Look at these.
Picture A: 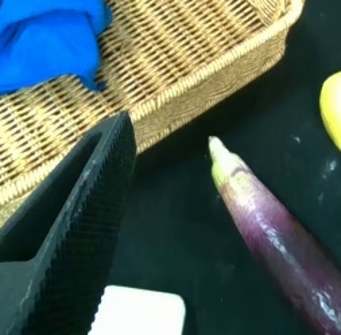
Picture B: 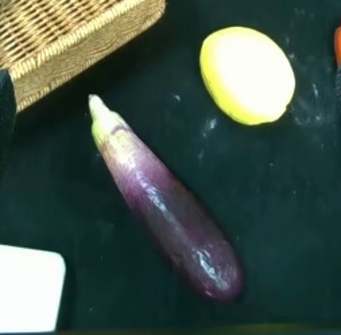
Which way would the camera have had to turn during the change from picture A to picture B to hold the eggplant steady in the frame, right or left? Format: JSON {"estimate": "left"}
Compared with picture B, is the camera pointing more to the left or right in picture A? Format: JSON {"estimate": "left"}
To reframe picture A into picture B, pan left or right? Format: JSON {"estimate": "right"}
